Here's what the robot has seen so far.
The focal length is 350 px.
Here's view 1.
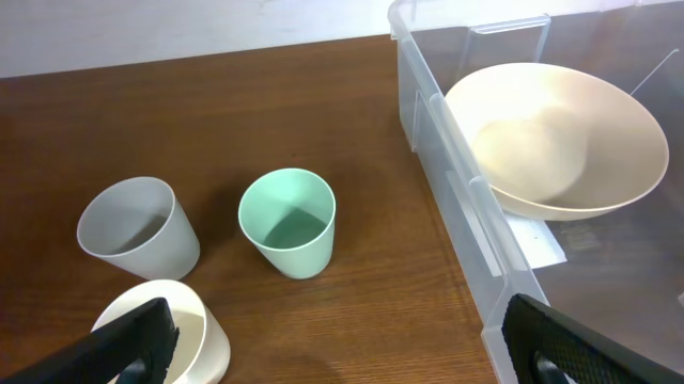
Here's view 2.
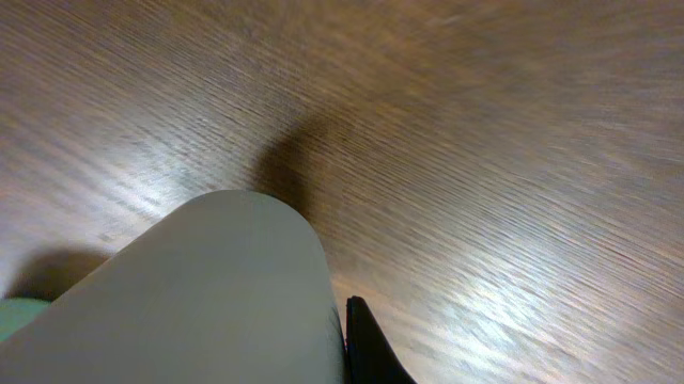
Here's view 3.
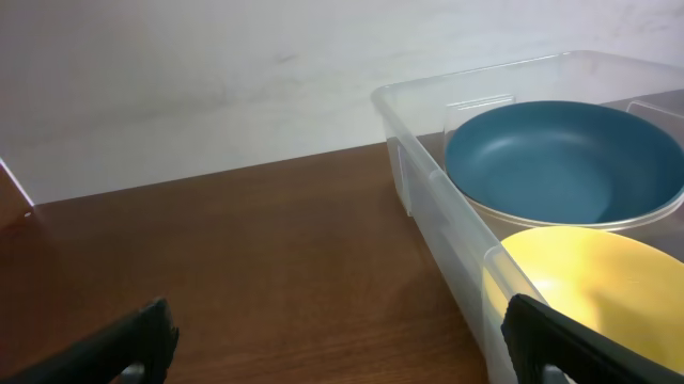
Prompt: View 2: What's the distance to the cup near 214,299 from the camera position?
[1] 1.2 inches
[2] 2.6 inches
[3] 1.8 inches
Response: [2]

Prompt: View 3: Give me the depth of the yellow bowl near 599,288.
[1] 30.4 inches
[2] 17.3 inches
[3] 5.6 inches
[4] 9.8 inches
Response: [4]

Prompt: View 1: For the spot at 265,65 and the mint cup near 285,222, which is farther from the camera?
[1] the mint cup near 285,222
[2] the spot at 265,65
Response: [2]

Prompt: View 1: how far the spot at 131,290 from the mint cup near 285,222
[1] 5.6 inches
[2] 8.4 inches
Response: [1]

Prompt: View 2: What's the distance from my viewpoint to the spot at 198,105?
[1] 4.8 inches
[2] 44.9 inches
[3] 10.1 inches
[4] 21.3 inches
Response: [1]

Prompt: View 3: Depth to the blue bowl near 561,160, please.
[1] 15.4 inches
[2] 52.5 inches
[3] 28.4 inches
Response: [1]

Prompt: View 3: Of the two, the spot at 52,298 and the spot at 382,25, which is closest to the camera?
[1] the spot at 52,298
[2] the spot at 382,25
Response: [1]

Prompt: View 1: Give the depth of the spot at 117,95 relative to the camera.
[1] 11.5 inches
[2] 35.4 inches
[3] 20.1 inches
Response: [3]

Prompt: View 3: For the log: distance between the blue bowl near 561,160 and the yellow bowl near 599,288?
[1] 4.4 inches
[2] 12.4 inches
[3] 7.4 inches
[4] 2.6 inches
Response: [3]

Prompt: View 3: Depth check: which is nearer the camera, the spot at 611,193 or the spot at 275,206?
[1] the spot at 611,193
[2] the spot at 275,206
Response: [1]

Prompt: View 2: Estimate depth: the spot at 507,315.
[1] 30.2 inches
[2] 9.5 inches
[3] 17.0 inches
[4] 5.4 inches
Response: [4]

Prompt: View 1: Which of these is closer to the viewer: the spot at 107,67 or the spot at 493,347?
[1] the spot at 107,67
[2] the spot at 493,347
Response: [2]

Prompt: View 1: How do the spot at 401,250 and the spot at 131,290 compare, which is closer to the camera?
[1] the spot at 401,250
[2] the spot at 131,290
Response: [2]

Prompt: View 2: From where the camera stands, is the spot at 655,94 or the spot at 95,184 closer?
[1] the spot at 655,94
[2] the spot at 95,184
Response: [1]

